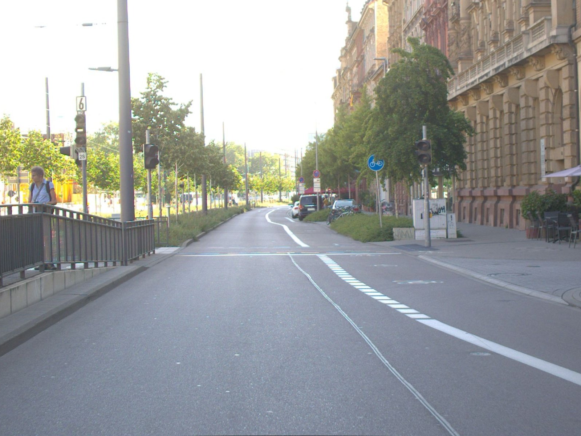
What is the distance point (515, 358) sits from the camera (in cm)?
1191

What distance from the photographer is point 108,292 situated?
18.6m

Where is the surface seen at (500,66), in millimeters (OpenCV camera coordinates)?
(8760, -6281, 51916)

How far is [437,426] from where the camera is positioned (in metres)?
8.39

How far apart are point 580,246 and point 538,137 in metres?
14.7

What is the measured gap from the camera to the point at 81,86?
104ft

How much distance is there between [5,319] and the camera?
1375 cm

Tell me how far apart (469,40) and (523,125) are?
49.3ft

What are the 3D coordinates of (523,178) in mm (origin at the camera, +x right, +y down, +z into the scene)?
(9361, -1580, 50024)

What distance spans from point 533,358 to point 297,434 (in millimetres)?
4493

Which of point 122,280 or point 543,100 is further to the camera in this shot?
point 543,100

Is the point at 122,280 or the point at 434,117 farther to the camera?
the point at 434,117

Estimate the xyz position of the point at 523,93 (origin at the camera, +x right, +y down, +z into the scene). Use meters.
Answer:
(9.08, -4.83, 48.60)

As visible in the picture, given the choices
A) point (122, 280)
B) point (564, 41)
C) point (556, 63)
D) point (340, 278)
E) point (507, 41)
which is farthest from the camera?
point (507, 41)

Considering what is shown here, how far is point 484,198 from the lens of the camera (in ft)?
197

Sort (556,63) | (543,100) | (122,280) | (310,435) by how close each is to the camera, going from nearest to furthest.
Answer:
(310,435)
(122,280)
(556,63)
(543,100)

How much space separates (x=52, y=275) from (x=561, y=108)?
29617mm

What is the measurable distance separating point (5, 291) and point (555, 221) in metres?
27.6

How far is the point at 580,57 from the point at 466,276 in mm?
18578

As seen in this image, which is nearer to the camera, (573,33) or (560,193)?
(573,33)

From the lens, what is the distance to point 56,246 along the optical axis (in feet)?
58.9

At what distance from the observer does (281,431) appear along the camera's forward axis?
319 inches

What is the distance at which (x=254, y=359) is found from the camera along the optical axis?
455 inches
